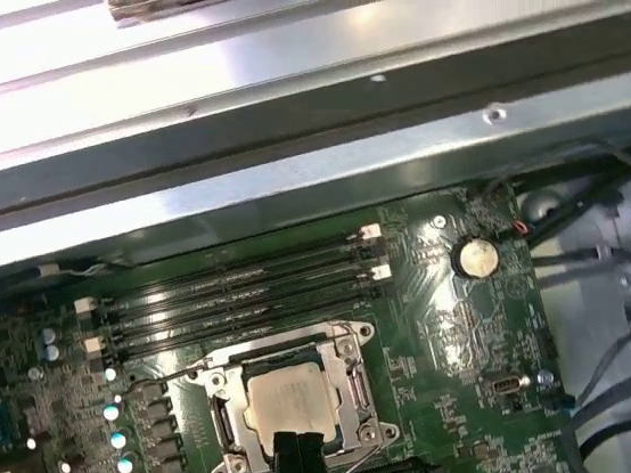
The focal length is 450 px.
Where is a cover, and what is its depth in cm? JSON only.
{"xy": [229, 414], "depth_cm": 23.3}
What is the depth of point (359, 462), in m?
0.237
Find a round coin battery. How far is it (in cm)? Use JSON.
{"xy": [476, 255], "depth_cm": 23.3}
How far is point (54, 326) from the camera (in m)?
0.240
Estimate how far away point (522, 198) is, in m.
0.255
